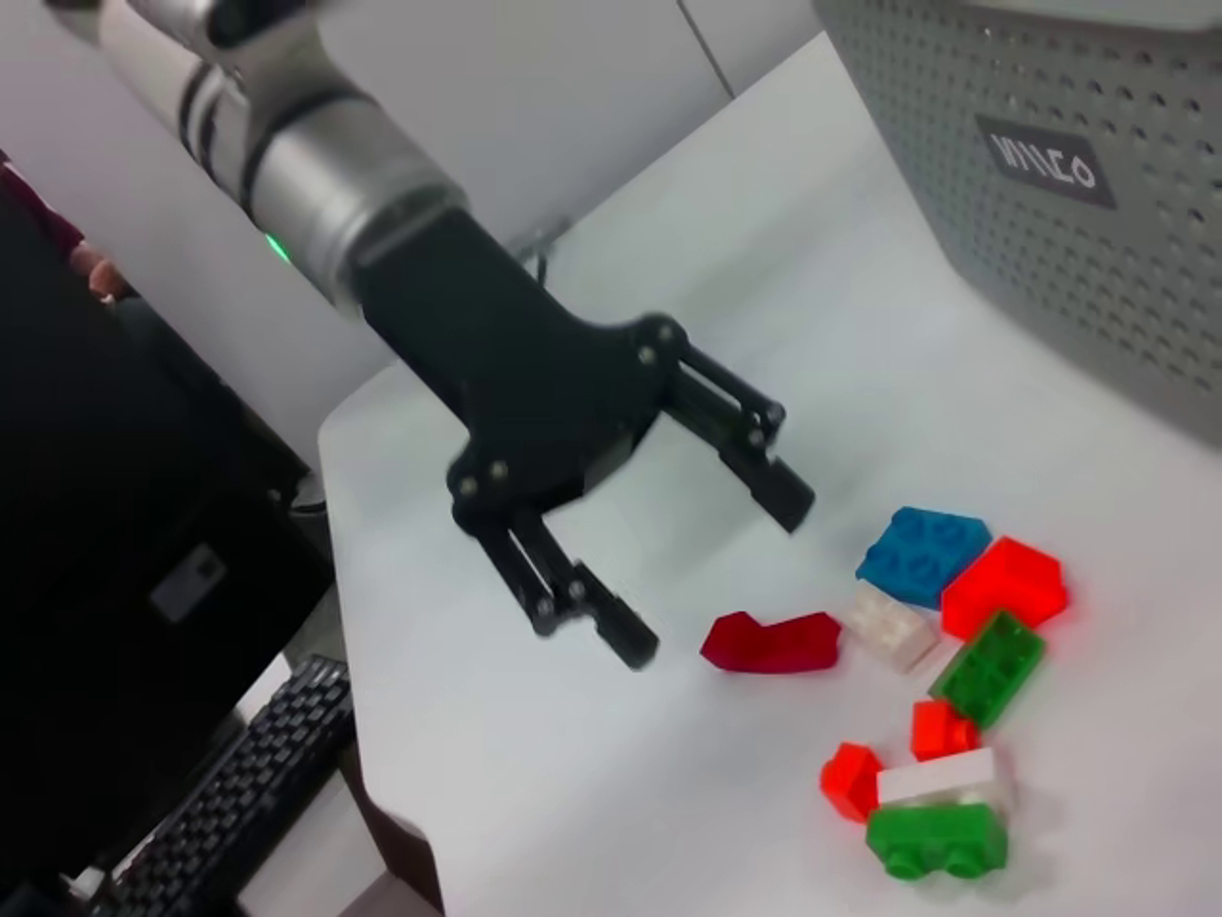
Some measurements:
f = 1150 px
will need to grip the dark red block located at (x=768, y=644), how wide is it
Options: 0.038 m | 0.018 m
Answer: 0.018 m
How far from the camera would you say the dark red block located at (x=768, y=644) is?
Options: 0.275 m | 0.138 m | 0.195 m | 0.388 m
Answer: 0.388 m
